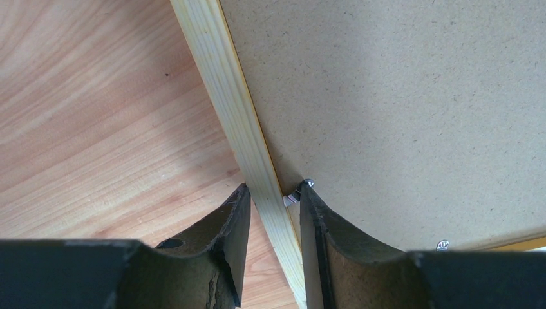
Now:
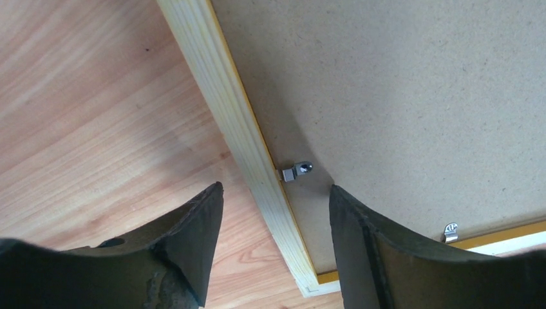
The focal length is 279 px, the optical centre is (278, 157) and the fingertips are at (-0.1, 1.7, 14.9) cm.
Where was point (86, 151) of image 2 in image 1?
[100, 165]
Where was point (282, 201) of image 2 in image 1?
[285, 216]
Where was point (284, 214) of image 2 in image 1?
[286, 227]
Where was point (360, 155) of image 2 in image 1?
[359, 174]
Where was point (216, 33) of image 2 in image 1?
[233, 61]
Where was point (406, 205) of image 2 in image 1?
[401, 222]
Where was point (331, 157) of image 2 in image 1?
[332, 175]
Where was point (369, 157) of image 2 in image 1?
[367, 176]
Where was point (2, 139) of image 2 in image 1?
[21, 152]
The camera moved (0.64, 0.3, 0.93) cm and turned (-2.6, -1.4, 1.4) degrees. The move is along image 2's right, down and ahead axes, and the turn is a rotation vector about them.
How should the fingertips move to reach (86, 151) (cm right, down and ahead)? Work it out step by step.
In image 1: (100, 165)
Lens distortion: small
Corrected for the turn = (100, 165) rotated by (2.6, 1.4, -1.4) degrees = (110, 157)
Disparity in x = 110 - 86 = 24 px
Pixels from centre = 110 - 278 = -168 px
Depth = (focal length * move right - pixels from centre * move ahead) / disparity = (279 * 0.64 - (-168) * 0.93) / 24 = (178.56 - (-156.24)) / 24 = 334.8 / 24 = 14.0 cm
Right of the camera = (x - centre x) * depth / focal length = (86 - 278) * 14.0 / 279 = -9.6 cm
Down from the camera = (y - centre y) * depth / focal length = (151 - 157) * 14.0 / 279 = -0.3 cm
Offset = (right, down, depth) - fingertips = (-9.6, -0.3, 14.0) - (-0.1, 1.7, 14.9) = (-9.5, -2.0, -0.9) cm
Between the fingers? no
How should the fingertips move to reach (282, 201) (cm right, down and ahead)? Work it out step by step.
In image 1: (285, 216)
Lens distortion: small
Corrected for the turn = (285, 216) rotated by (2.6, 1.4, -1.4) degrees = (293, 203)
Disparity in x = 293 - 282 = 11 px
Pixels from centre = 293 - 278 = 15 px
Depth = (focal length * move right - pixels from centre * move ahead) / disparity = (279 * 0.64 - 15 * 0.93) / 11 = (178.56 - 13.95) / 11 = 164.61 / 11 = 15.0 cm
Right of the camera = (x - centre x) * depth / focal length = (282 - 278) * 15.0 / 279 = 0.2 cm
Down from the camera = (y - centre y) * depth / focal length = (201 - 157) * 15.0 / 279 = 2.4 cm
Offset = (right, down, depth) - fingertips = (0.2, 2.4, 15.0) - (-0.1, 1.7, 14.9) = (0.3, 0.7, 0.1) cm
Between the fingers? yes
